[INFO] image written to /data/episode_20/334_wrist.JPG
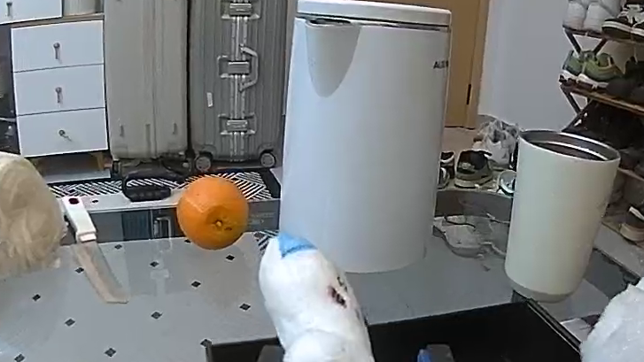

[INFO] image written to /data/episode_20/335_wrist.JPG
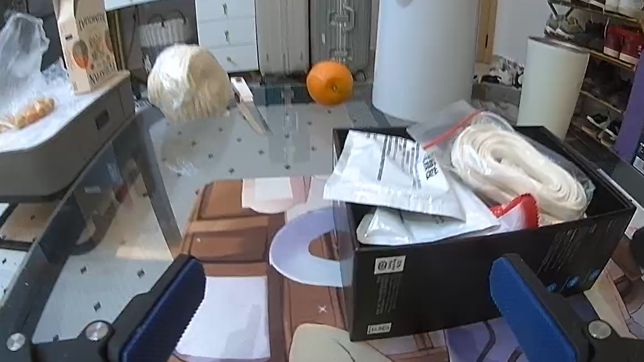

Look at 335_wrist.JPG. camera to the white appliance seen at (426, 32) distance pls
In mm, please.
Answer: 392
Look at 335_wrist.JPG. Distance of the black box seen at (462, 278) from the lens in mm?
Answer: 151
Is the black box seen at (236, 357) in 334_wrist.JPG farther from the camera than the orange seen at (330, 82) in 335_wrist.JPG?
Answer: Nope
